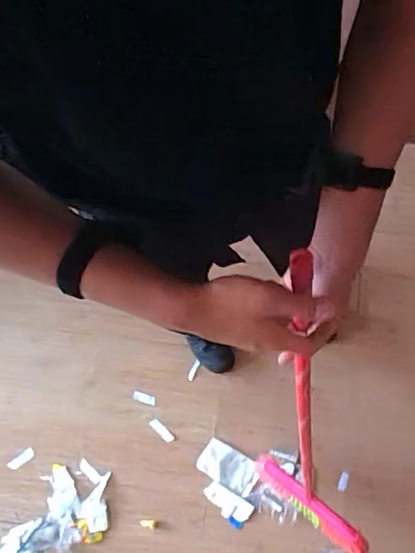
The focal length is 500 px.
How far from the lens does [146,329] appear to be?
59.34 inches

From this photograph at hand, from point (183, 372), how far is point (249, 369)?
0.197 meters

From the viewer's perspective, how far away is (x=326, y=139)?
1.754 feet

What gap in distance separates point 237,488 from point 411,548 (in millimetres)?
498

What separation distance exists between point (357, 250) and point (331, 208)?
0.055 meters

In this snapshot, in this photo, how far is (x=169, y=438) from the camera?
1.425 m

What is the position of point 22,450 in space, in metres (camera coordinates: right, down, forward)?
(-0.546, 0.516, 1.469)

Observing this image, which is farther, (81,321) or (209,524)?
(81,321)

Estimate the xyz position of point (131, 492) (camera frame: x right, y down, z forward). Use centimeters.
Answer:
(-21.6, 61.6, 139.2)

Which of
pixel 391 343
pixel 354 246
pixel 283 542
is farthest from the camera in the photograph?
pixel 391 343

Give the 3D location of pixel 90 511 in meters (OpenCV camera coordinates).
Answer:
(-0.328, 0.658, 1.374)

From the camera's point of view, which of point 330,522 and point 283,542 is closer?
point 330,522

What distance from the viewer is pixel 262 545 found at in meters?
1.313

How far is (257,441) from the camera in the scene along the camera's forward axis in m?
1.386

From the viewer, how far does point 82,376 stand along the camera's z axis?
4.872 feet

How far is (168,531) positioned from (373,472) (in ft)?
1.964

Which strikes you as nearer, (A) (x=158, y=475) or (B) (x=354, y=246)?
(B) (x=354, y=246)

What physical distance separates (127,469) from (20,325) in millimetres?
533

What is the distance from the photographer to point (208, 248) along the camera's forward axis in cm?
56.6

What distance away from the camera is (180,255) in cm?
56.5

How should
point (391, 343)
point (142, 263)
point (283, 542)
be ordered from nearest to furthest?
point (142, 263) → point (283, 542) → point (391, 343)

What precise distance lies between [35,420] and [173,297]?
120.4cm

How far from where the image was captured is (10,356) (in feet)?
5.524
